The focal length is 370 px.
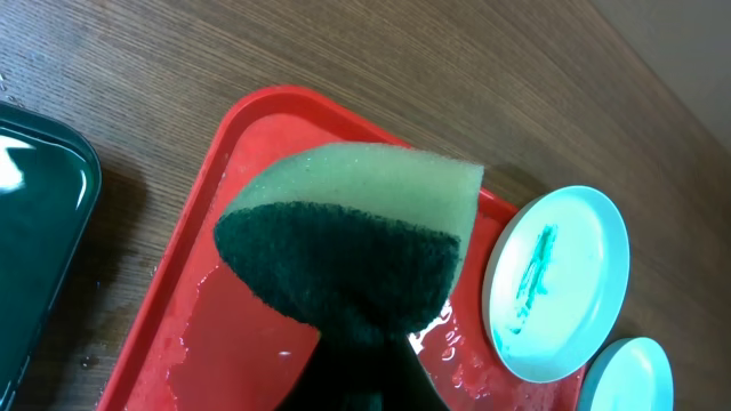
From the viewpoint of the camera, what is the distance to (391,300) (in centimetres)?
7.2

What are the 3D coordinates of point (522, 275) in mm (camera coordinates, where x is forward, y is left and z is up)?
(338, -142, -63)

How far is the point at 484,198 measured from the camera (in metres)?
0.312

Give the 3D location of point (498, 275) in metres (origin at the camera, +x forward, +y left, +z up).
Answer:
(0.321, -0.114, -0.060)

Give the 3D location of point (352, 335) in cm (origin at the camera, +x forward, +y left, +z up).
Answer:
(7.3, 0.3, -2.5)

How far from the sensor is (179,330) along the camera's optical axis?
21.6 cm

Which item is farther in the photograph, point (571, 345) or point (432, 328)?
point (571, 345)

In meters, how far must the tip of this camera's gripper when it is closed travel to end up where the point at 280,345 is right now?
0.169

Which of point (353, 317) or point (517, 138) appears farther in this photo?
point (517, 138)

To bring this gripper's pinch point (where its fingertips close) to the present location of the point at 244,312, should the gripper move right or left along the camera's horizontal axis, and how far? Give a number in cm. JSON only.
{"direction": "left", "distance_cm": 7.6}

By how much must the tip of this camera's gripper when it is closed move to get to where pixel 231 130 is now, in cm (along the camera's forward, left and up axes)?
(12.4, 7.9, 7.9)

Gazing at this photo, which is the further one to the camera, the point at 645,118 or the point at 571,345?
the point at 645,118

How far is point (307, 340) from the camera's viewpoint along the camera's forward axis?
0.253m

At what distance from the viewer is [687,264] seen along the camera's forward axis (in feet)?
1.697

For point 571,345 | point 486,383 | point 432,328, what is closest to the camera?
point 432,328

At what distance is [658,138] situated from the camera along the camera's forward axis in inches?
18.76

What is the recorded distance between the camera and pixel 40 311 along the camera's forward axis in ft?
0.605

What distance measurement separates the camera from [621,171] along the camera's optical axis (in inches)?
17.19

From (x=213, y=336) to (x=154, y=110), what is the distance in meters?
0.138

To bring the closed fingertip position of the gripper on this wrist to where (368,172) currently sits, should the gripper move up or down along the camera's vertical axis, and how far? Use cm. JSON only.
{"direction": "up", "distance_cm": 4.1}

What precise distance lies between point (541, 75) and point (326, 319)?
377mm

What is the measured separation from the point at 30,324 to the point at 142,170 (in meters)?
0.093

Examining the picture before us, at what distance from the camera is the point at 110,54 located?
0.658 ft

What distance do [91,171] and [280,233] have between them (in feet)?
0.562

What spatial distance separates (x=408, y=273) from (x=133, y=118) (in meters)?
0.204

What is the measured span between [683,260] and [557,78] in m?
0.350

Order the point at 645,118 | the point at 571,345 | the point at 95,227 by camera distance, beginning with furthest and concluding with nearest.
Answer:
the point at 645,118 → the point at 571,345 → the point at 95,227
